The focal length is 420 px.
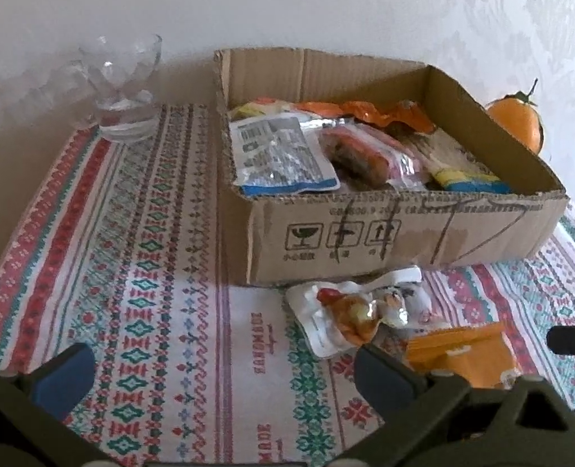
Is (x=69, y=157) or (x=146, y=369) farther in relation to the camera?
(x=69, y=157)

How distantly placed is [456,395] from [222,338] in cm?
16.3

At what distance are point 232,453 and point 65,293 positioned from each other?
0.473ft

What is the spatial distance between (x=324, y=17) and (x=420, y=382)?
1.332 feet

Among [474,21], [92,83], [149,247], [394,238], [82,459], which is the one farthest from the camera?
[474,21]

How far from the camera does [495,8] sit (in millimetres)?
410

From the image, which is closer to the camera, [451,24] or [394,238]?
[394,238]

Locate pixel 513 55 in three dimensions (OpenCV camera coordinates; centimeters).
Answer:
(30.0, -22.8, 45.1)

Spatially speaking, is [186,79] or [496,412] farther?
[186,79]

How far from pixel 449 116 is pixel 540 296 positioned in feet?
0.73

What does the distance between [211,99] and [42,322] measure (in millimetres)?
318

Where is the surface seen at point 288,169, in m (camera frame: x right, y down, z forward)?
(0.001, -0.047, 0.305)

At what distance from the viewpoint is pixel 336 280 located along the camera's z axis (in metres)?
0.27

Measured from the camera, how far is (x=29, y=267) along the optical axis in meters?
0.24

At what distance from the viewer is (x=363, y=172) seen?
1.009 ft

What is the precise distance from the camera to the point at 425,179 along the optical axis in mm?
334

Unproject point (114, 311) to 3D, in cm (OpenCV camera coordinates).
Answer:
(-10.1, 4.6, 22.8)

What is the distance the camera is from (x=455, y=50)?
443 mm

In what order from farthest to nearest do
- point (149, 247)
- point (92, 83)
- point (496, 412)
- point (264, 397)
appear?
point (92, 83), point (149, 247), point (264, 397), point (496, 412)

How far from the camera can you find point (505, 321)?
0.858ft

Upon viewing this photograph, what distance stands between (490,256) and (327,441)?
185 mm

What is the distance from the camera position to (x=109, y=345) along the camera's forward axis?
212 mm

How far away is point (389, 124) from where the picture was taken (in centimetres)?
38.3
